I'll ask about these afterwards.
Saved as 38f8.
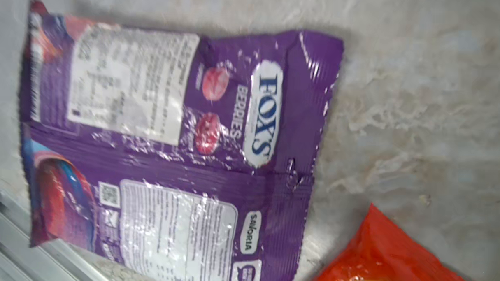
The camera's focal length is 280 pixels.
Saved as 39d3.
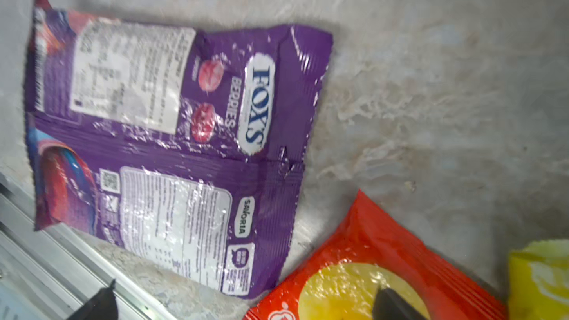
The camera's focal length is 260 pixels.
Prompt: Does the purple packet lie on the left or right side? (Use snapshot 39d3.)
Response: left

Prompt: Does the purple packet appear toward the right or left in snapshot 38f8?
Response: left

